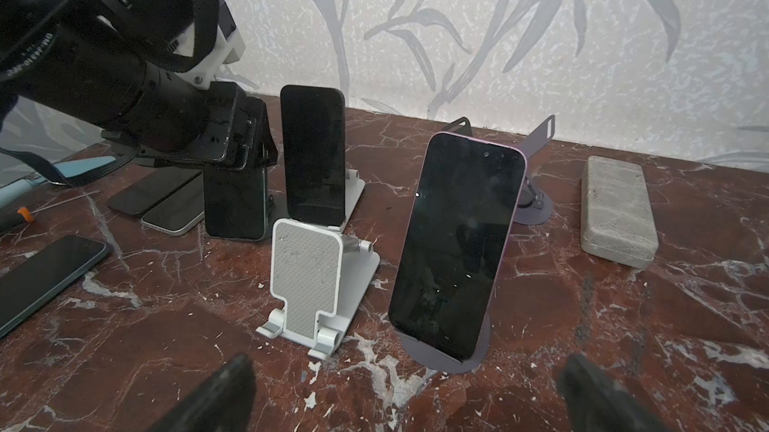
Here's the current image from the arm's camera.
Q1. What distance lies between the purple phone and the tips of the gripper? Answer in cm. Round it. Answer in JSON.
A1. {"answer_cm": 13}

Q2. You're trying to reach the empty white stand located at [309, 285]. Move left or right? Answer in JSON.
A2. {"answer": "left"}

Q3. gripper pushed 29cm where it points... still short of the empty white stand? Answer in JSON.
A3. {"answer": false}

